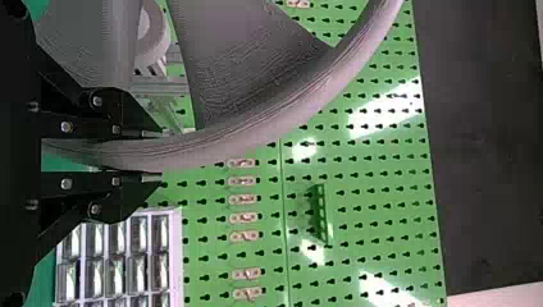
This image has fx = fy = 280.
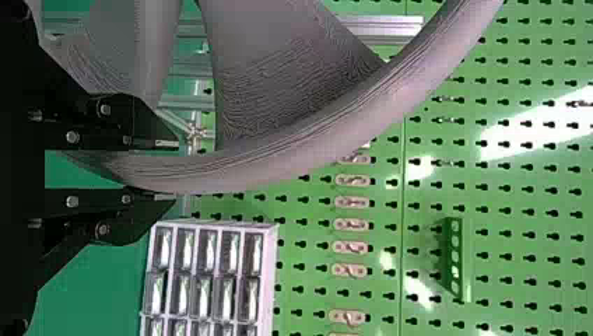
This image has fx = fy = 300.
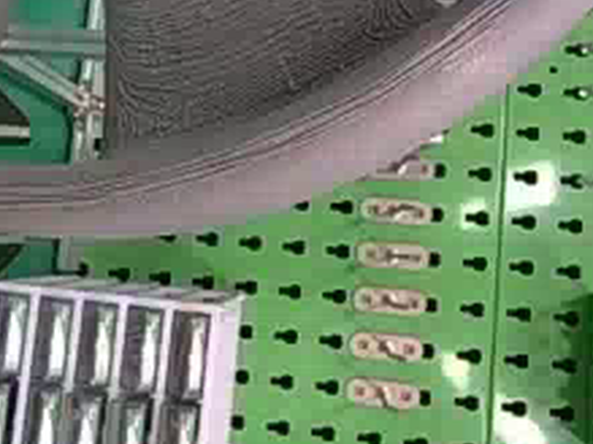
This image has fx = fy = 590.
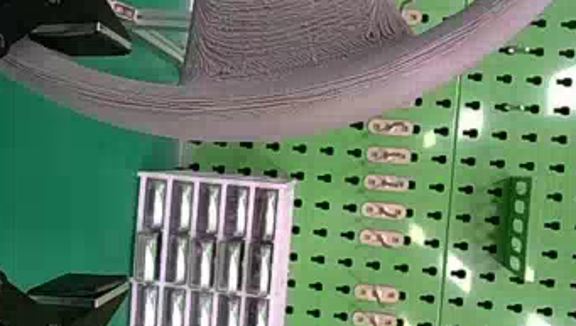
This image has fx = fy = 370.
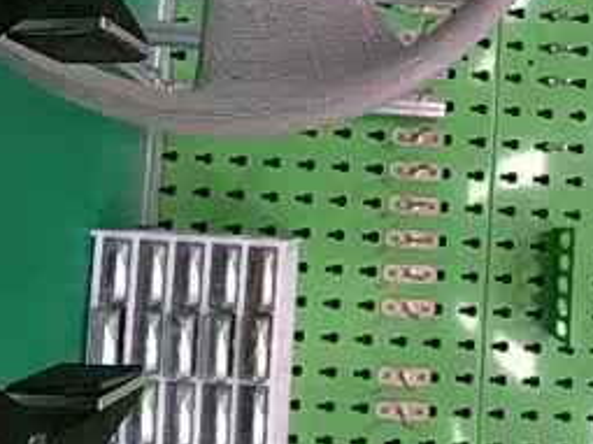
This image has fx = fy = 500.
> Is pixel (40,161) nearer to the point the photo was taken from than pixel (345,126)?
Yes.
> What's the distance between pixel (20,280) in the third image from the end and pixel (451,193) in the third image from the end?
46.1 centimeters.
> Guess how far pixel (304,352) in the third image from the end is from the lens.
65.7 centimeters.
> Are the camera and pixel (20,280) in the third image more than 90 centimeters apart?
No.
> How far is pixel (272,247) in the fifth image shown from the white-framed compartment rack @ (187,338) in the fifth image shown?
13.9 centimeters.
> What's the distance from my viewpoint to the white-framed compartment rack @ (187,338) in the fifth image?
59.1 centimeters.
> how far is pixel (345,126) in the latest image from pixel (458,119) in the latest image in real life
16.9 centimeters.
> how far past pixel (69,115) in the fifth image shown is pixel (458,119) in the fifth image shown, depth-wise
15.1 centimeters.
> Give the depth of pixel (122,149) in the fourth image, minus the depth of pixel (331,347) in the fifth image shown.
-21.5 centimeters.
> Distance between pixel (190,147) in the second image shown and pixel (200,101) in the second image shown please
25.6 centimeters.
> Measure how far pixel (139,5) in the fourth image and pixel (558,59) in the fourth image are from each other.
68.8 centimeters.
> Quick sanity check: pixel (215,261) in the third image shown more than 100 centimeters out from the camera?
No.
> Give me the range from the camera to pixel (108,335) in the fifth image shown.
59.8 centimeters.
